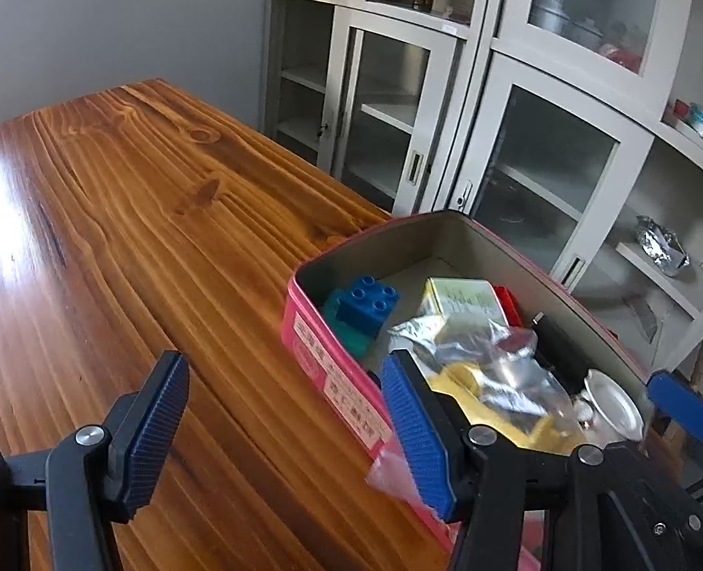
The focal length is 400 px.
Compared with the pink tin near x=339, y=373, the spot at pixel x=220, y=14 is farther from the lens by 863 millimeters.
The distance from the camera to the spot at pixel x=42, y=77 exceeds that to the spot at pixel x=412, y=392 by 666 millimeters.
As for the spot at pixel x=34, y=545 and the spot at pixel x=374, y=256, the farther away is the spot at pixel x=374, y=256.
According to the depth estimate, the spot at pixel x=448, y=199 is 1103 millimeters from the camera.
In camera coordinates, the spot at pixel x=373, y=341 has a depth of 263 millimeters.
